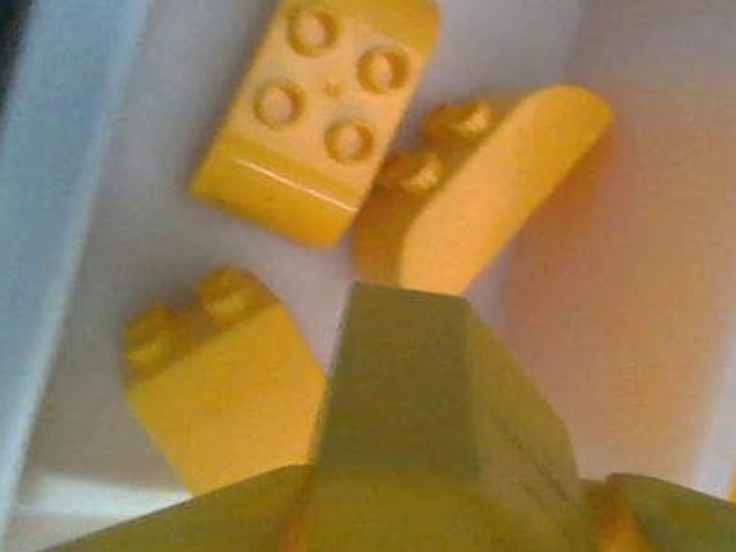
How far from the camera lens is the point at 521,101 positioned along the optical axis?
145mm

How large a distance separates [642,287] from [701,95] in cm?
3.9

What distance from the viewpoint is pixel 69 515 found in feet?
0.548

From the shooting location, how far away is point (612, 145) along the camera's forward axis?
0.154 meters

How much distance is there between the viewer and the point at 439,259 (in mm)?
145

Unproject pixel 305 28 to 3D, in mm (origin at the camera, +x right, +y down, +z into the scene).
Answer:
(-12, -48, 140)

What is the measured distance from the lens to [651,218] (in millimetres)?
140

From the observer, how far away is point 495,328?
0.610 ft

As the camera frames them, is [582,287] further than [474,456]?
Yes

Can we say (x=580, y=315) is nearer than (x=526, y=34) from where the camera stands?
Yes

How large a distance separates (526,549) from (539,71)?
0.140 meters

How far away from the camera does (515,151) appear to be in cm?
14.5

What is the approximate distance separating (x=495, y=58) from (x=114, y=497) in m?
0.136

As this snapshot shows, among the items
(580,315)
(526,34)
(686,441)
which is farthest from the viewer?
(526,34)

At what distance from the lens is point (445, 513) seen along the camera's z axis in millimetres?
71

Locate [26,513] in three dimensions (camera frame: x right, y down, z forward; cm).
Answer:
(-7.2, 5.0, 16.5)

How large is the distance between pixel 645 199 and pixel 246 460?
0.093 metres
